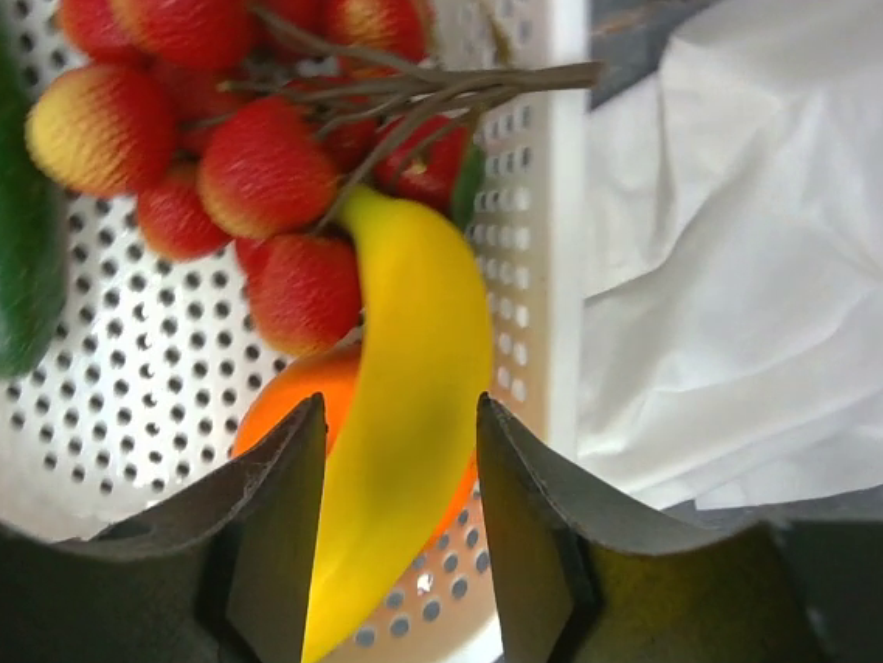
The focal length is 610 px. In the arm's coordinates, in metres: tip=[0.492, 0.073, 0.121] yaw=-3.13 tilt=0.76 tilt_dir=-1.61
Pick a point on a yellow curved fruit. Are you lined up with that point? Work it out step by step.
Yellow curved fruit: pixel (399, 458)
Where the gripper would land if lowered vertically: (398, 401)
Error right in the picture ≈ 0.001 m
Error up in the picture ≈ -0.015 m
Picture right, in the arm's axes = (cos(yaw), sin(yaw)) = (cos(-3.13), sin(-3.13)) = (-1.000, -0.012)
Picture up, in the arm's axes = (-sin(yaw), cos(yaw)) = (0.012, -1.000)
Move = error right × picture right + error up × picture up = 0.001 × (-1.000, -0.012) + (-0.015) × (0.012, -1.000) = (-0.001, 0.015) m
Goal = tip + move = (0.492, 0.073) + (-0.001, 0.015) = (0.491, 0.088) m
Distance to move = √((-0.001)² + 0.015²) = 0.015 m
Lined up (within 0.02 m)? 0.015 < 0.02, so yes
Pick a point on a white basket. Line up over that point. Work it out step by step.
White basket: pixel (154, 368)
Where the gripper would land if lowered vertically: (398, 401)
Error right in the picture ≈ -0.094 m
Error up in the picture ≈ -0.005 m, after correcting for the viewing angle (in raw pixels, the point is above the landing spot)
Picture right, in the arm's axes = (cos(yaw), sin(yaw)) = (cos(-3.13), sin(-3.13)) = (-1.000, -0.012)
Picture up, in the arm's axes = (-sin(yaw), cos(yaw)) = (0.012, -1.000)
Move = error right × picture right + error up × picture up = -0.094 × (-1.000, -0.012) + (-0.005) × (0.012, -1.000) = (0.094, 0.006) m
Goal = tip + move = (0.492, 0.073) + (0.094, 0.006) = (0.586, 0.079) m
Distance to move = √(0.094² + 0.006²) = 0.094 m
Lined up to begin with (within 0.02 m)? 0.094 ≥ 0.02, so no
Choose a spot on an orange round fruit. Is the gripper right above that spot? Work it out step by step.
Orange round fruit: pixel (103, 124)
Where the gripper would land if lowered vertically: (398, 401)
Error right in the picture ≈ -0.079 m
Error up in the picture ≈ 0.074 m
Picture right, in the arm's axes = (cos(yaw), sin(yaw)) = (cos(-3.13), sin(-3.13)) = (-1.000, -0.012)
Picture up, in the arm's axes = (-sin(yaw), cos(yaw)) = (0.012, -1.000)
Move = error right × picture right + error up × picture up = -0.079 × (-1.000, -0.012) + 0.074 × (0.012, -1.000) = (0.080, -0.073) m
Goal = tip + move = (0.492, 0.073) + (0.080, -0.073) = (0.572, 0.000) m
Distance to move = √(0.080² + (-0.073)²) = 0.108 m
Lined up (within 0.02 m)? 0.108 ≥ 0.02, so no
